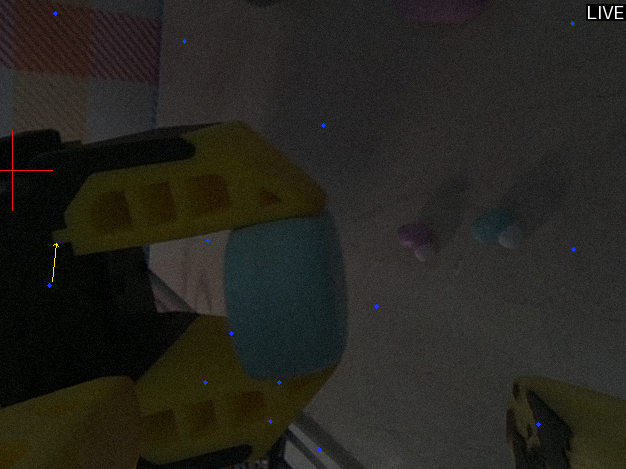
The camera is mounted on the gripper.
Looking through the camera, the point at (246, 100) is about 50.8 centimetres away.
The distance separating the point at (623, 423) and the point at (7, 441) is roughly 8.0 centimetres.
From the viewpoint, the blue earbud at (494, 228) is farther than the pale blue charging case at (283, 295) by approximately 14.7 centimetres.
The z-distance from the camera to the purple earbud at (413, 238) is 32.5 centimetres.
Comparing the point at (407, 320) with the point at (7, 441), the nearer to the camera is the point at (7, 441).
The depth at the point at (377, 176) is 36.6 centimetres.
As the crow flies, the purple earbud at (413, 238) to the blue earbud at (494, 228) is 5.7 centimetres.
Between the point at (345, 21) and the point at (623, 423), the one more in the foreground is the point at (623, 423).
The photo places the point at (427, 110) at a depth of 32.6 centimetres.
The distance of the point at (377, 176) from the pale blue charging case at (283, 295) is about 24.6 centimetres.
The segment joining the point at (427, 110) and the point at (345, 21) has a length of 10.7 centimetres.
